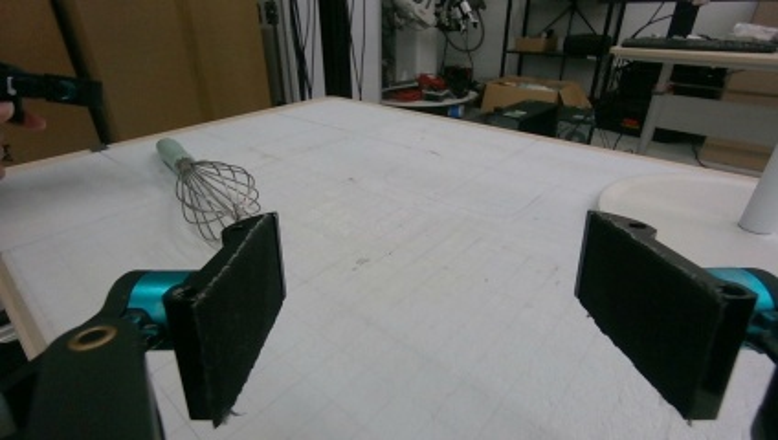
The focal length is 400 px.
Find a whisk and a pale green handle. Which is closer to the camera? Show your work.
Whisk: at (217, 193), depth ≈ 37.6 cm
Pale green handle: at (171, 151), depth ≈ 43.8 cm
Compare the depths: 37.6 < 43.8
Closer to the camera: whisk
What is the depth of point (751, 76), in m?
1.738
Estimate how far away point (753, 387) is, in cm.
18.5
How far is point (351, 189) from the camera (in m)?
0.382
